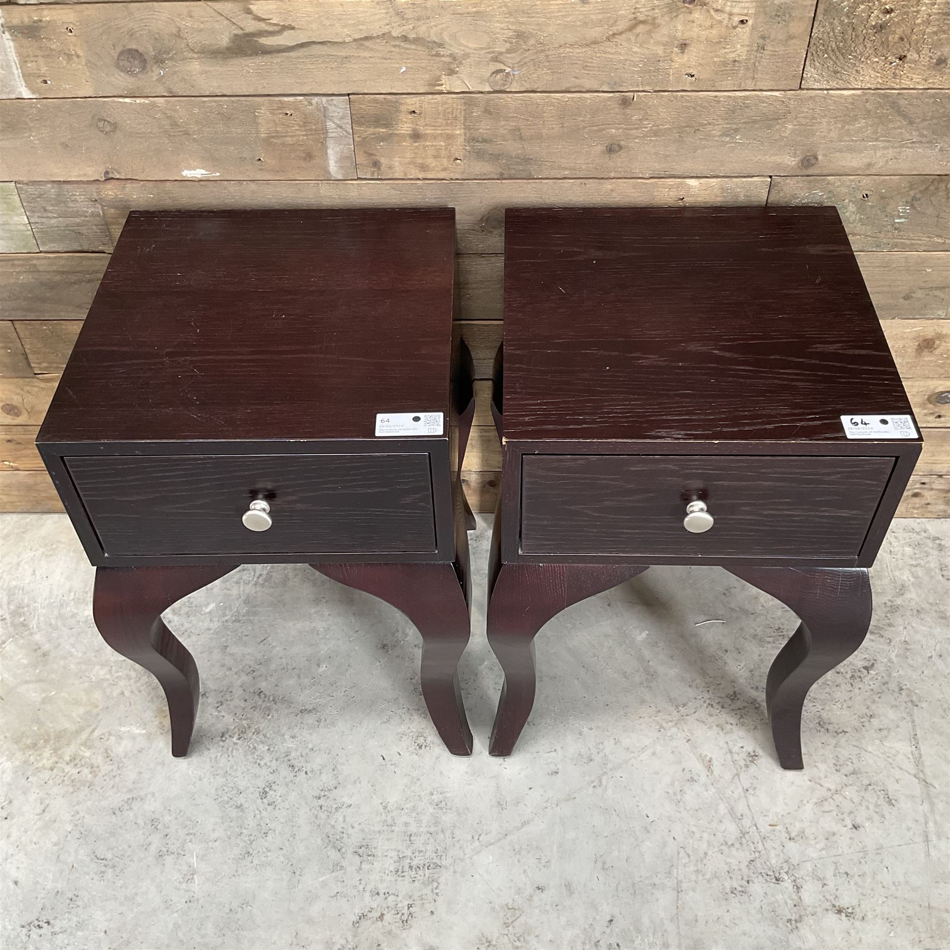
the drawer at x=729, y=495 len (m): 0.35
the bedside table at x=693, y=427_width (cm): 42
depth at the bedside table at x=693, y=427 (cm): 144
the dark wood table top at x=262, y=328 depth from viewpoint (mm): 1567
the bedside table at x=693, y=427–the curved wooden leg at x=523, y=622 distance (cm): 32
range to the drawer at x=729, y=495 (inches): 58
